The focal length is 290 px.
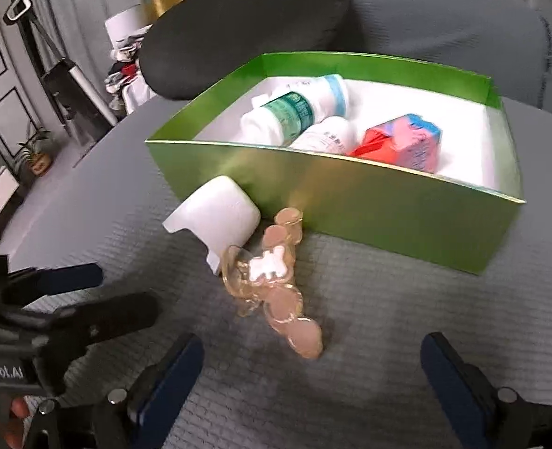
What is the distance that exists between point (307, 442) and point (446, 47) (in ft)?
1.848

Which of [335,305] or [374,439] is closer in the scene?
[374,439]

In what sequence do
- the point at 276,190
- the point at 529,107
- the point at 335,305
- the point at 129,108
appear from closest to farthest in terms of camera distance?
the point at 335,305
the point at 276,190
the point at 529,107
the point at 129,108

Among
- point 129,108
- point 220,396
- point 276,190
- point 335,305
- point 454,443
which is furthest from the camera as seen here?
point 129,108

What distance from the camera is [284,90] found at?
0.911 feet

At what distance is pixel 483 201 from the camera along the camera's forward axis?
0.387ft

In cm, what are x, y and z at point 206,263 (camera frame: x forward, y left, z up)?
(21.2, 5.3, -2.9)

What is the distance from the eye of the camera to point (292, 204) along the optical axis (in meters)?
0.197

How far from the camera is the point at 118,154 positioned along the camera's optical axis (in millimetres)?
389

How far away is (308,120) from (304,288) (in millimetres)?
145

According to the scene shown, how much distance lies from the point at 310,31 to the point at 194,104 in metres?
0.179

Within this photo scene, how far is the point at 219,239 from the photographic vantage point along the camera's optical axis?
0.602 ft

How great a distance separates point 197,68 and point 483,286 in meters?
0.470

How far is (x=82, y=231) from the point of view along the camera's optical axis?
287 millimetres

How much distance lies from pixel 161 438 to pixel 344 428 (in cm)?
9.9

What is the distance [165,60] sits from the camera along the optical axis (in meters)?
0.423

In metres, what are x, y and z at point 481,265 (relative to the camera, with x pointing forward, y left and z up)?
(0.147, -0.130, -0.023)

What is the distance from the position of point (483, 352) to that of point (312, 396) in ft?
0.343

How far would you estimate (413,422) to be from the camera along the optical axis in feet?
0.360

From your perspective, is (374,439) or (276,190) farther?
(276,190)

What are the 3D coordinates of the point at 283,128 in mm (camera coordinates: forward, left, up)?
(225, -4, 78)

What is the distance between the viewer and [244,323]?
17.3 centimetres
